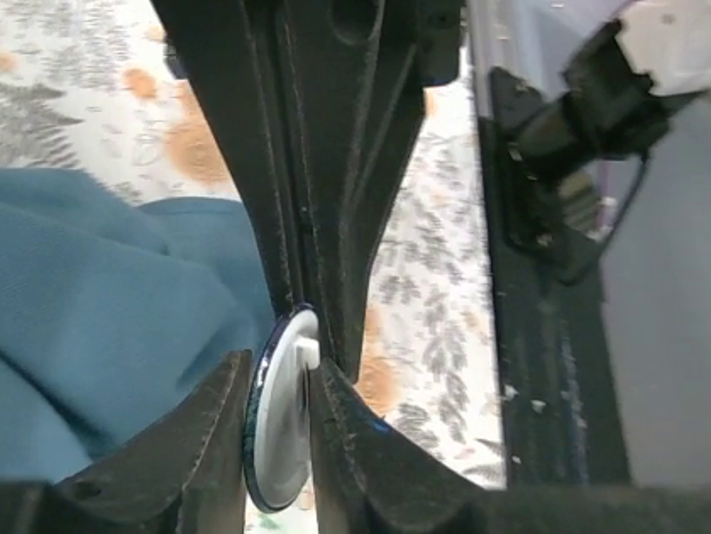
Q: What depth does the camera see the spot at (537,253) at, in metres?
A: 0.56 m
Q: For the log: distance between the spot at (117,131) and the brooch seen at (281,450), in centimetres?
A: 29 cm
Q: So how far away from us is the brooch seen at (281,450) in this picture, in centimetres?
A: 13 cm
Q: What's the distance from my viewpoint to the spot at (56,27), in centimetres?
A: 37 cm
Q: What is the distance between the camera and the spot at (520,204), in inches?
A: 22 in
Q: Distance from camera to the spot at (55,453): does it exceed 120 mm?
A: yes
